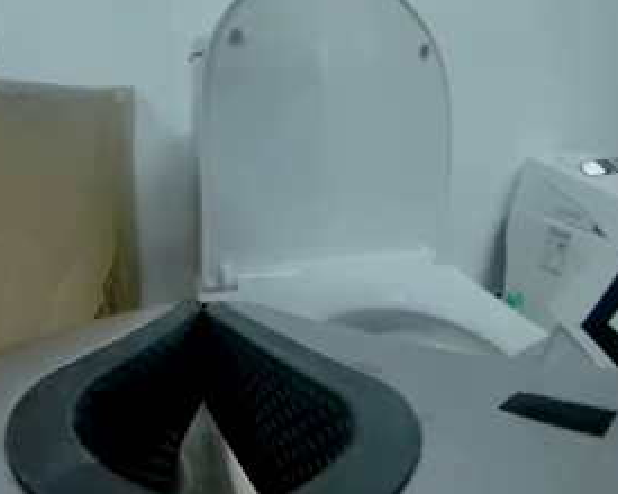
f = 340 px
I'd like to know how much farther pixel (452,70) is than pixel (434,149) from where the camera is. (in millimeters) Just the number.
249
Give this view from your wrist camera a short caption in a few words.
Gripper facing an open white toilet
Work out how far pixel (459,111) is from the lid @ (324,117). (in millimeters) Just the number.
534
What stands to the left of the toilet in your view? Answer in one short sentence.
A brown cardboard-like panel or box stands to the left of the toilet.
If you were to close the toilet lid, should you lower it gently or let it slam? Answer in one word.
Gently
